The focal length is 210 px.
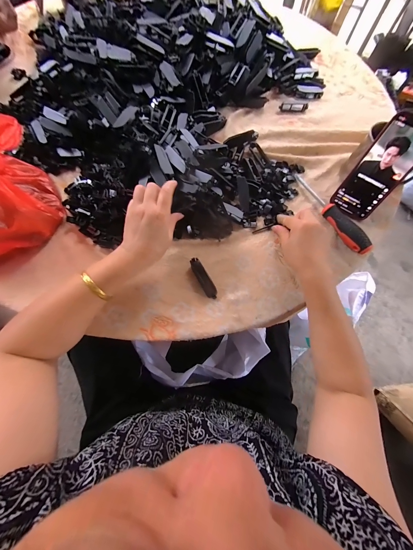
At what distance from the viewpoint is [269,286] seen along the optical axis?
362 mm

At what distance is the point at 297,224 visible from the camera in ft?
1.088

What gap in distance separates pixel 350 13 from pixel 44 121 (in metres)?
1.998

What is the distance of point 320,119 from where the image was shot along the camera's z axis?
1.626 feet

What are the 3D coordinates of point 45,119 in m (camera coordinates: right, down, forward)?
(-0.313, -0.301, 0.409)

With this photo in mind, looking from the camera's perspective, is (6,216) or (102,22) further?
(102,22)

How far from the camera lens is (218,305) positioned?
0.343 m

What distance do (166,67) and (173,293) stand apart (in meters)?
0.463

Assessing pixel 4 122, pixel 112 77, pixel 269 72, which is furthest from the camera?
pixel 269 72

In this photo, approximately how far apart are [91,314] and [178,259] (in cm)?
15.9

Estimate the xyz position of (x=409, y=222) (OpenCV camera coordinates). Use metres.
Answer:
(1.135, -0.291, 1.176)

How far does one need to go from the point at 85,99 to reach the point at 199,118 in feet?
0.741

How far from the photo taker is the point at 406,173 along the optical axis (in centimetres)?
34.4

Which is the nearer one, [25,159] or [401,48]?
[25,159]

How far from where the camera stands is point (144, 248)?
295 mm

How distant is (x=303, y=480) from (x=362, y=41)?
7.845ft

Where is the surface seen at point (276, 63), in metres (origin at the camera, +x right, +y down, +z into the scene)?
(0.169, -0.512, 0.509)

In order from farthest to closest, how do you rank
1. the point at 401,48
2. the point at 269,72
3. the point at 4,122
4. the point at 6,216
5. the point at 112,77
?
the point at 401,48, the point at 269,72, the point at 112,77, the point at 4,122, the point at 6,216

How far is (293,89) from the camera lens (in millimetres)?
509

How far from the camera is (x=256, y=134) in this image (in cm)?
45.9

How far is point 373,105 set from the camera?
1.687 feet

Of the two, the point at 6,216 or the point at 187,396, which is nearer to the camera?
the point at 6,216

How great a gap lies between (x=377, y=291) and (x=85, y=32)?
4.760 feet
